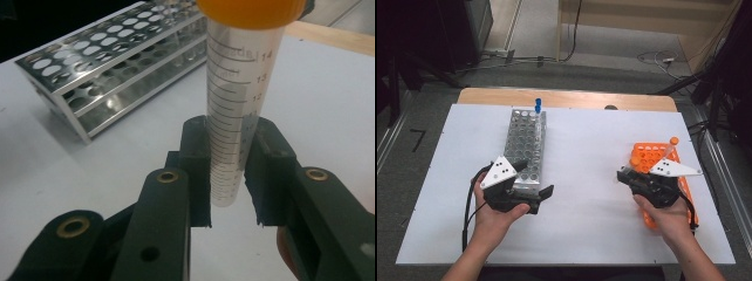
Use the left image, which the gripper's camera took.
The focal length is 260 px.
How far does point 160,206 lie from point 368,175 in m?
0.22

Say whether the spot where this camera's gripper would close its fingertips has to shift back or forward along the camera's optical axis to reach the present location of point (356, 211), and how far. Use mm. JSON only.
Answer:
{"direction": "back", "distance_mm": 56}

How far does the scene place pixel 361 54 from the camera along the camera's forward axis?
0.33 metres

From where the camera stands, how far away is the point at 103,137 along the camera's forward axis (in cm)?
29.7

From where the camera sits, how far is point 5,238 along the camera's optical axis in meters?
0.23

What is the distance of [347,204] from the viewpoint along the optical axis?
5.8 centimetres

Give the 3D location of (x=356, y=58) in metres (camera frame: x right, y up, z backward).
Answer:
(0.226, 0.109, -0.321)

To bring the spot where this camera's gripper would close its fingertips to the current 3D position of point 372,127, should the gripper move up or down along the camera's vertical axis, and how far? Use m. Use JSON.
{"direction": "up", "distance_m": 0.020}

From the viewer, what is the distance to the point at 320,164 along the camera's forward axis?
22.3cm

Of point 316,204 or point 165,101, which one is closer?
point 316,204

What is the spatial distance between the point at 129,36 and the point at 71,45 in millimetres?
67

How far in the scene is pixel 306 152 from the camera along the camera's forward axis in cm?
23.4

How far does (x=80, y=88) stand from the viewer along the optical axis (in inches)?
10.93

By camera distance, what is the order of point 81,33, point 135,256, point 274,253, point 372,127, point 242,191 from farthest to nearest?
point 81,33, point 372,127, point 242,191, point 274,253, point 135,256

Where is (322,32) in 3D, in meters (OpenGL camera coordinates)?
(0.236, 0.189, -0.424)

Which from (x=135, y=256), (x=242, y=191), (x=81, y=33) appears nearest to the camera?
(x=135, y=256)

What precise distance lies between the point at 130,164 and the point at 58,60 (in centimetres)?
13.8

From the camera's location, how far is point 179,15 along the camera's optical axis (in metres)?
0.32

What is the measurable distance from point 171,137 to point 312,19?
211.7cm

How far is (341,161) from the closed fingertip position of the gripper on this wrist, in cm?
16.5

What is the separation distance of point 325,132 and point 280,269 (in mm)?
144

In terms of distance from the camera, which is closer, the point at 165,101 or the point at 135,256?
the point at 135,256

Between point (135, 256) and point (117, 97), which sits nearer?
point (135, 256)

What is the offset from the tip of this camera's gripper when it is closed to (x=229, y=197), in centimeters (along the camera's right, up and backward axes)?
(0.1, -1.9, -0.2)

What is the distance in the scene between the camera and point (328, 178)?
69 mm

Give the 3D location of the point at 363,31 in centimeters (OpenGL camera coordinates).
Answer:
(122.4, 76.3, -166.2)

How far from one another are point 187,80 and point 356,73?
21.7 cm
